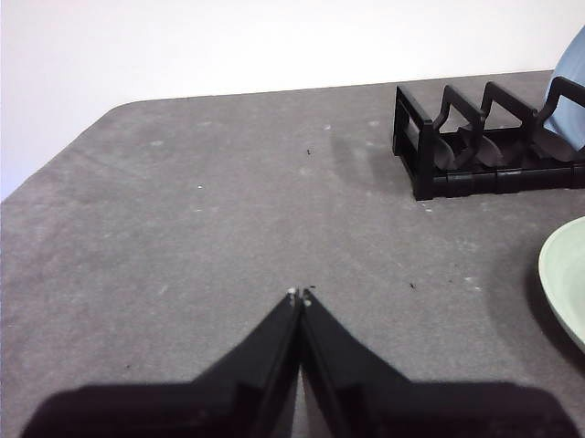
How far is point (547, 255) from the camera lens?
283mm

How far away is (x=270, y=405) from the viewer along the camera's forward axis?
80mm

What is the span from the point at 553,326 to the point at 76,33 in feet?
2.55

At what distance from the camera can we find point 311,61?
2.379ft

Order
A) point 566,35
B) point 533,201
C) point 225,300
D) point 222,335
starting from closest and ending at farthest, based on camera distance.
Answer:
point 222,335 < point 225,300 < point 533,201 < point 566,35

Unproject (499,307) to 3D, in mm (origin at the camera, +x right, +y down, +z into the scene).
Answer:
(133, 59, 278)

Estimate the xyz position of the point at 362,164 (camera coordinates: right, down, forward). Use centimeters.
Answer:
(7.2, -6.3, 47.1)

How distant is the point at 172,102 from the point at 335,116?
1.005ft

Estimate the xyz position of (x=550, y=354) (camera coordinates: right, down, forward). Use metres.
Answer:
(0.147, 0.079, 0.244)

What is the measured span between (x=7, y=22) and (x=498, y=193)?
2.567ft

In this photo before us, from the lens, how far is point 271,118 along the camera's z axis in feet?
2.06

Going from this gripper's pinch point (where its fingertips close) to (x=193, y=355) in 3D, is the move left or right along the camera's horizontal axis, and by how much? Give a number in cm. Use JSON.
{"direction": "left", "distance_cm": 6.7}

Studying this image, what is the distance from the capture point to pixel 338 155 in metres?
0.50

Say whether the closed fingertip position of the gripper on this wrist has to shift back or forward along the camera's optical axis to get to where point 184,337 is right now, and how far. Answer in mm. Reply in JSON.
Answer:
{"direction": "forward", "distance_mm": 142}

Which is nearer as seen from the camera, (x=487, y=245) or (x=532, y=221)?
(x=487, y=245)

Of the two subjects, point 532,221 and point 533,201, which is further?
point 533,201

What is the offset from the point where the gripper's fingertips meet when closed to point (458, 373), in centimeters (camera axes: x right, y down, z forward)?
(9.1, 6.1, 10.5)

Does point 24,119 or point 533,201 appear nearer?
point 533,201

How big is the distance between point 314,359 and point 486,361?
191 millimetres

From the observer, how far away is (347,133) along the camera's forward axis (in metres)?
0.56

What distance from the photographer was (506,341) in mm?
254

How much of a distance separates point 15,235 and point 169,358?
0.24m

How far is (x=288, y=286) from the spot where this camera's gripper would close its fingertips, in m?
0.18

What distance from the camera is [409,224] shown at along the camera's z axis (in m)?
0.37

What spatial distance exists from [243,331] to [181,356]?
0.04m

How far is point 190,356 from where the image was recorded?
261mm

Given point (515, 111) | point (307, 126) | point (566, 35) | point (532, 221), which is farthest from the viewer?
point (566, 35)
